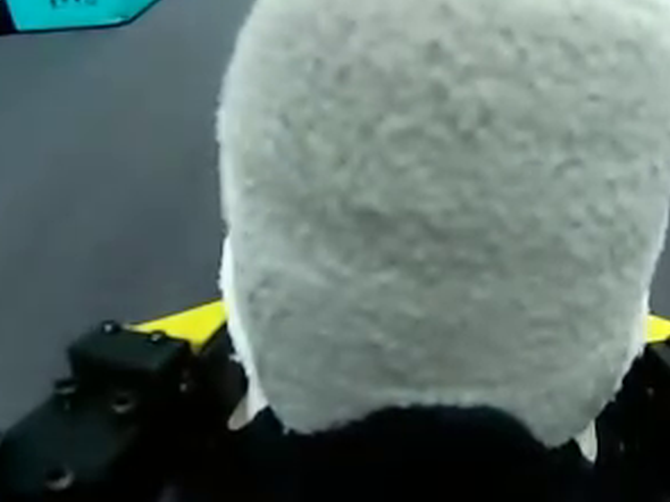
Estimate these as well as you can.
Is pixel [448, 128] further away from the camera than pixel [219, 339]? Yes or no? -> No.
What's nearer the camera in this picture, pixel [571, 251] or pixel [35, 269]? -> pixel [571, 251]
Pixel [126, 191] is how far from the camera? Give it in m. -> 0.187
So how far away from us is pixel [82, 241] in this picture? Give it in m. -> 0.170
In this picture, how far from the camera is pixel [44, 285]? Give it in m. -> 0.156
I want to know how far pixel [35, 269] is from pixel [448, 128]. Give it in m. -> 0.175
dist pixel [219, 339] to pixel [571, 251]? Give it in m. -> 0.068
